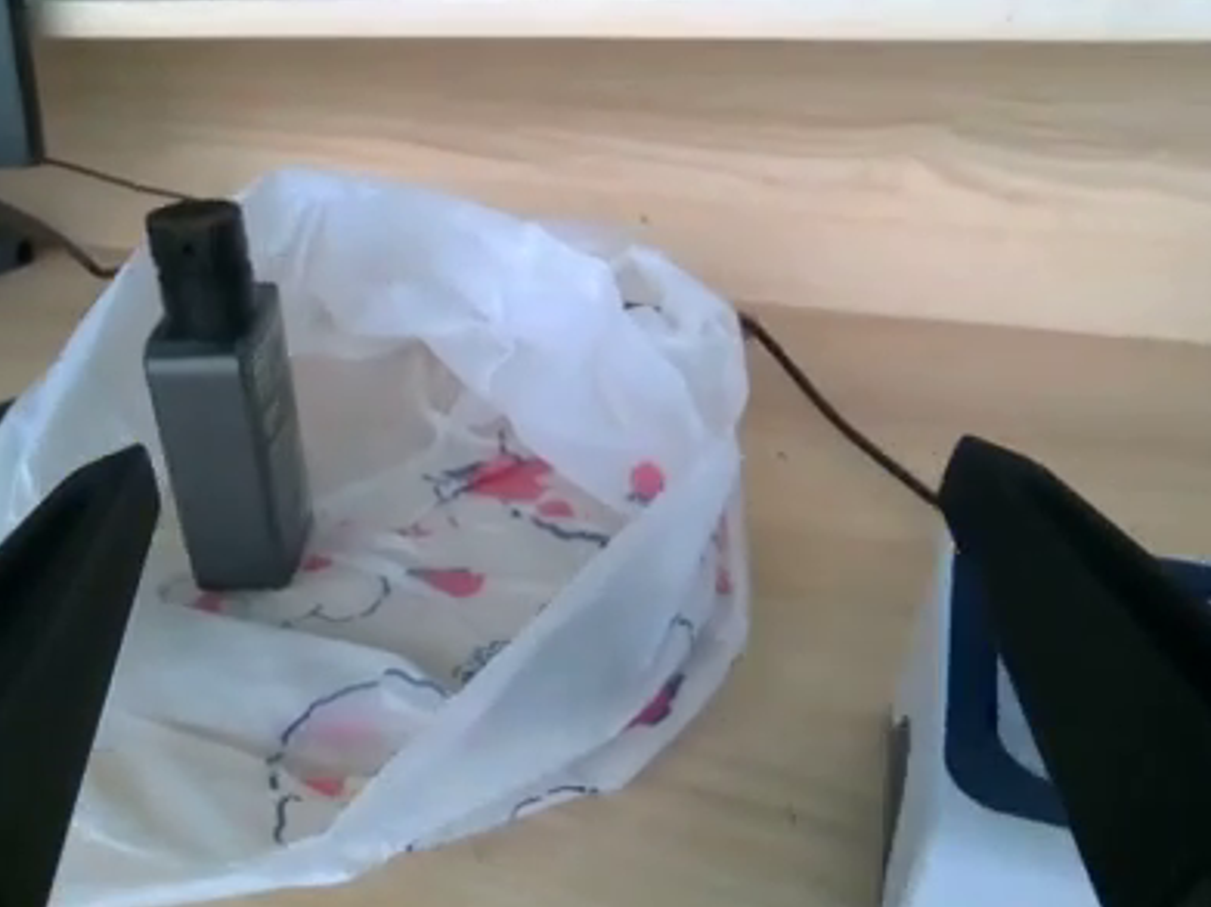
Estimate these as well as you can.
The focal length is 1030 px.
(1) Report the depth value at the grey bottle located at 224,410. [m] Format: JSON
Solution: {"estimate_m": 0.339}
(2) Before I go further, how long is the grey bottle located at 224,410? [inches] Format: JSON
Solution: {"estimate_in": 5.4}
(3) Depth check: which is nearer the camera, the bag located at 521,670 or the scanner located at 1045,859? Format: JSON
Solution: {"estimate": "scanner"}
